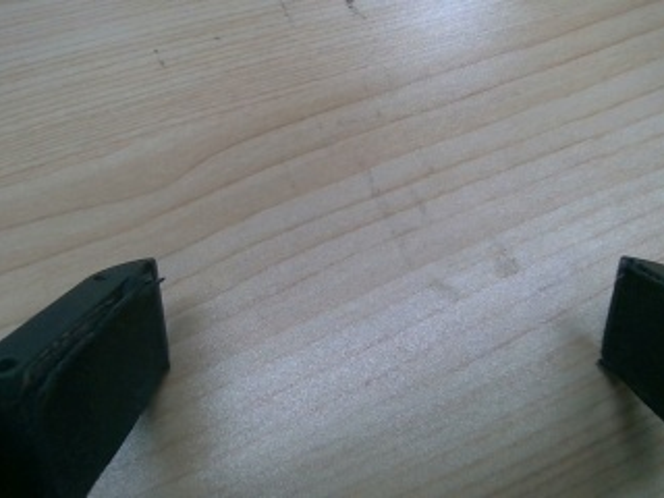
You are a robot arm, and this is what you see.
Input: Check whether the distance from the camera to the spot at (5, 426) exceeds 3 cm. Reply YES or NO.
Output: YES
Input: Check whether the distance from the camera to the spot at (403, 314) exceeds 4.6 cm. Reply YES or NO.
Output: YES
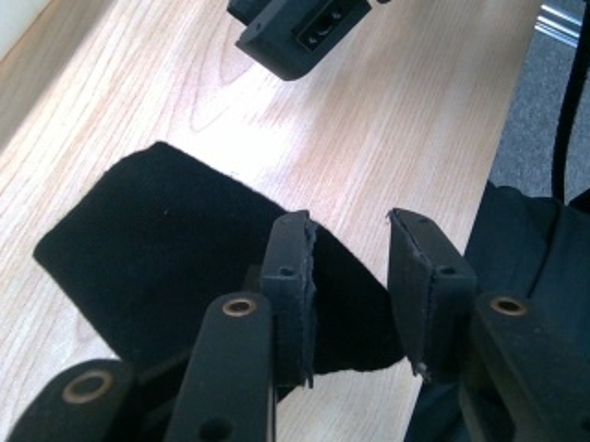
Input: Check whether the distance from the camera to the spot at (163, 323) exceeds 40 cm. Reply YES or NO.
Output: NO
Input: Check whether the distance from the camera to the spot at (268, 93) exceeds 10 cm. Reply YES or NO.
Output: YES
